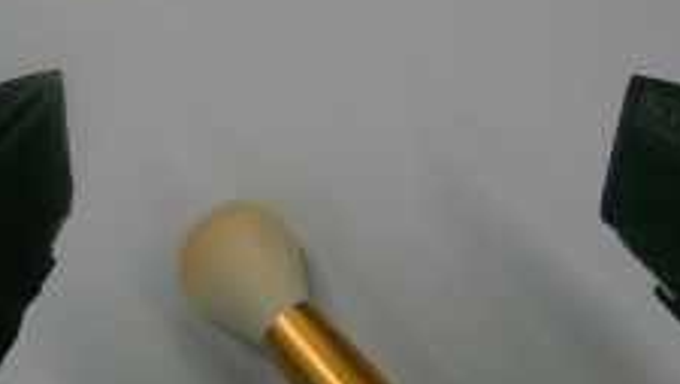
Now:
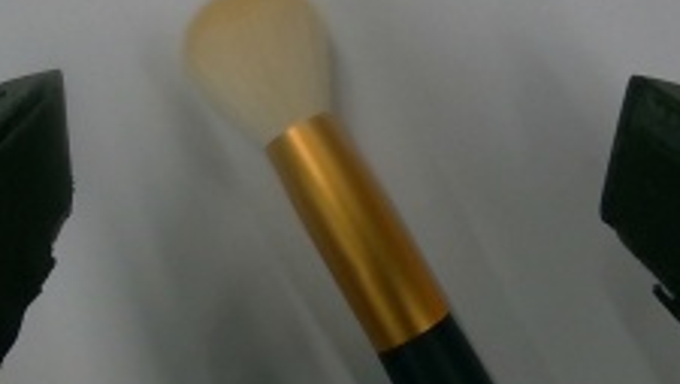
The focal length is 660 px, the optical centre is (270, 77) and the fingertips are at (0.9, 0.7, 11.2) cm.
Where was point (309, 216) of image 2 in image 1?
out of view
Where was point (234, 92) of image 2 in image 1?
[225, 295]
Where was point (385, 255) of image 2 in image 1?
out of view
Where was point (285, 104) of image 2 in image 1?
[272, 296]
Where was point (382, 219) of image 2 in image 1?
[371, 381]
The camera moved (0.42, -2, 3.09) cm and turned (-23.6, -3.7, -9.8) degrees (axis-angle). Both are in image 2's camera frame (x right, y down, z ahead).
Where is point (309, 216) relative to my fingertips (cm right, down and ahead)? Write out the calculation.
Match in image 1: out of view, so can't triangulate
Estimated depth ≈ 13.1 cm
Right of the camera = (x − centre x) × depth / focal length = (309 − 270) × 13.1 / 660 = 0.8 cm
Down from the camera = (y − centre y) × depth / focal length = (216 − 77) × 13.1 / 660 = 2.8 cm
From the fingertips = (right, down, depth) − fingertips = (0.8, 2.8, 13.1) − (0.9, 0.7, 11.2) = (-0.1, 2.1, 1.9) cm
Would the fingertips close on that exact spot? no
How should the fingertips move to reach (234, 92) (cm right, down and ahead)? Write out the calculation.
Match in image 1: (225, 295)
Lens distortion: small
With the camera's turn undone = (225, 295) rotated by (23.6, 3.7, 9.8) degrees = (257, 10)
Shift in y = 10 − 92 = -82 px
Pixels from centre = 10 − 77 = -67 px
Depth = (focal length × move down − pixels from centre × move ahead) / shift = (660 × (-2) − (-67) × 3.09) / (-82) = (-1320 − (-207.03)) / (-82) = -1112.97 / (-82) = 13.6 cm
Right of the camera = (x − centre x) × depth / focal length = (234 − 270) × 13.6 / 660 = -0.7 cm
Down from the camera = (y − centre y) × depth / focal length = (92 − 77) × 13.6 / 660 = 0.3 cm
From the fingertips = (right, down, depth) − fingertips = (-0.7, 0.3, 13.6) − (0.9, 0.7, 11.2) = (-1.6, -0.4, 2.4) cm
Would the fingertips close on that exact spot? no
